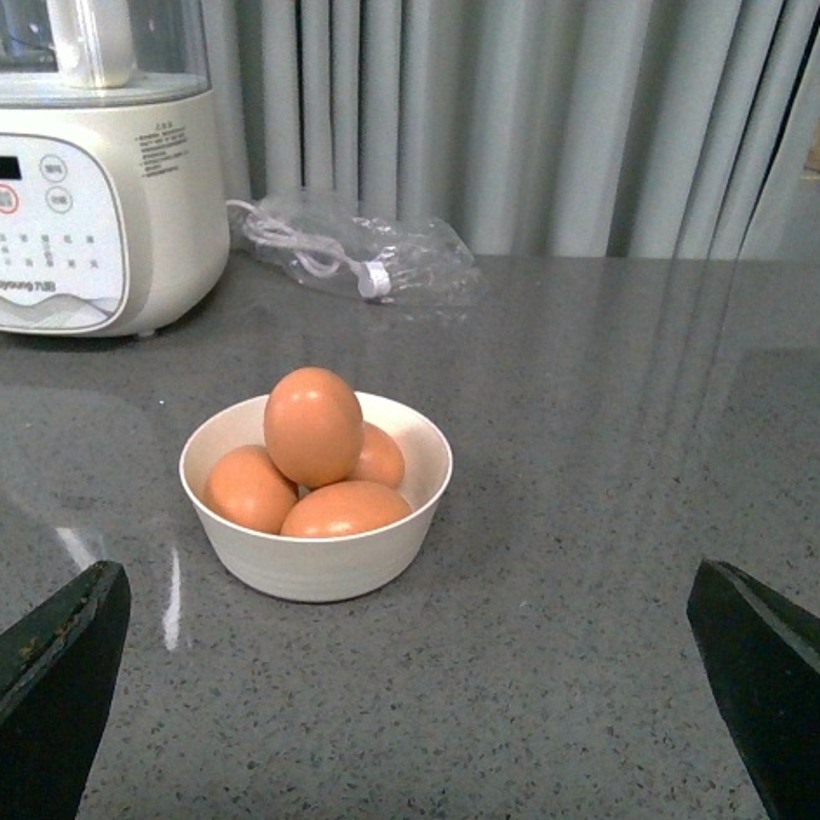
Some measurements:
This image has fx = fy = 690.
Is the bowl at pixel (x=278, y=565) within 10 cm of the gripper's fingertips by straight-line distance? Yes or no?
no
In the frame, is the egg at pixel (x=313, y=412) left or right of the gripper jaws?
left
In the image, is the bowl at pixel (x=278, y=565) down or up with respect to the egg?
down
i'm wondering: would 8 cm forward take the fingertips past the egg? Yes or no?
no
